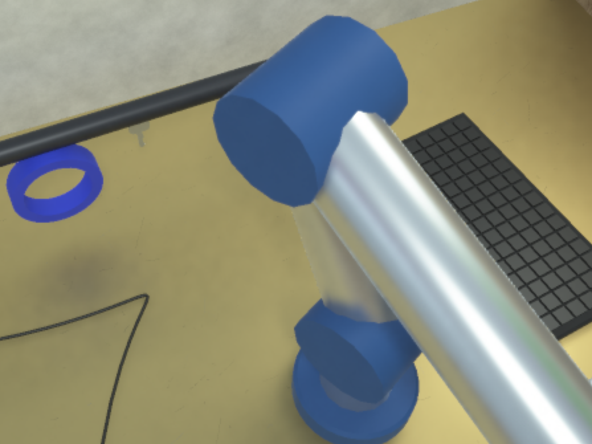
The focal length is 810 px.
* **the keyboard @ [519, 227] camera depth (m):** 0.978
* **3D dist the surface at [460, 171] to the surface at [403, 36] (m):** 0.255
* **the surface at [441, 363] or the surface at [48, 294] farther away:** surface at [48, 294]
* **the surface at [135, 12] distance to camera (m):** 1.102
